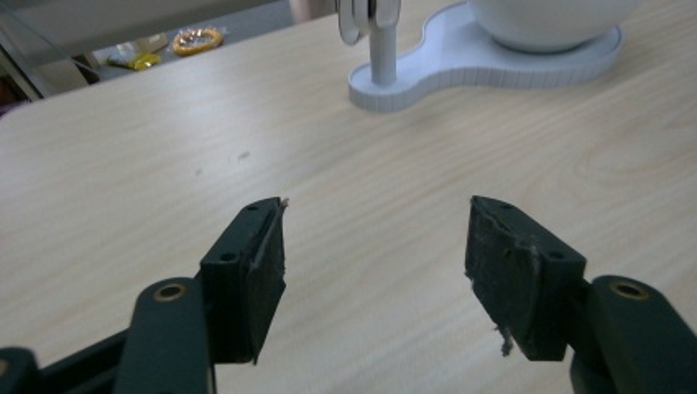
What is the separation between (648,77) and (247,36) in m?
2.160

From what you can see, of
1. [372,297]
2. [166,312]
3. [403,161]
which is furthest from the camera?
[403,161]

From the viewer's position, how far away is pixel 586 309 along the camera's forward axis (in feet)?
0.216

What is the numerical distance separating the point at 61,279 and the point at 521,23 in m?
0.342

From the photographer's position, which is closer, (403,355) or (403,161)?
(403,355)

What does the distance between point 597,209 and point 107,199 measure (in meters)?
0.303

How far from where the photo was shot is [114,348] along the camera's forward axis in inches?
2.49

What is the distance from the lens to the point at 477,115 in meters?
0.258

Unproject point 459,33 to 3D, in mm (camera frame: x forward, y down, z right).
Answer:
(320, -147, 102)

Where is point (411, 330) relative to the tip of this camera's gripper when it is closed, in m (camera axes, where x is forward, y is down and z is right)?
(0.045, 0.053, 0.018)

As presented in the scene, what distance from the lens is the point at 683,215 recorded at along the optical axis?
183 millimetres

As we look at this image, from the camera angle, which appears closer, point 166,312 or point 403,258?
point 166,312

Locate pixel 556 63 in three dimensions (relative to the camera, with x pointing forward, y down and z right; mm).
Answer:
(270, -102, 160)

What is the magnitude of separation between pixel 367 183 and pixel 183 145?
0.151m

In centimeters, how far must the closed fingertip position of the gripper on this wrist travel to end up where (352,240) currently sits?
8.4

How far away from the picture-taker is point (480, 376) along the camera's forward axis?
0.464 ft

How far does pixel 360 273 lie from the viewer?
0.180m

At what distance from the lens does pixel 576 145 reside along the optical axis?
0.227 m

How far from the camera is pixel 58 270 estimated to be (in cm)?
20.4

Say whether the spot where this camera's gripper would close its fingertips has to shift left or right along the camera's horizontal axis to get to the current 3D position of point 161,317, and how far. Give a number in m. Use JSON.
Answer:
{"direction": "left", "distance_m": 0.042}

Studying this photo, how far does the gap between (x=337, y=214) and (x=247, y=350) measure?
138mm

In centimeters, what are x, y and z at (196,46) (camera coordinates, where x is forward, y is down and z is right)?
(192.8, -81.4, -81.9)

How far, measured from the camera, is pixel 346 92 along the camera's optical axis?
29.9 centimetres

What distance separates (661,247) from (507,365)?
0.103 meters

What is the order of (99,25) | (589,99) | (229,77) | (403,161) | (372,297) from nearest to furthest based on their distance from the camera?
(372,297)
(403,161)
(589,99)
(229,77)
(99,25)

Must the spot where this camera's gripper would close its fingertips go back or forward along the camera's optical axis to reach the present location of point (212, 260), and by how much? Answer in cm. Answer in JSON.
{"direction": "back", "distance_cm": 4.2}
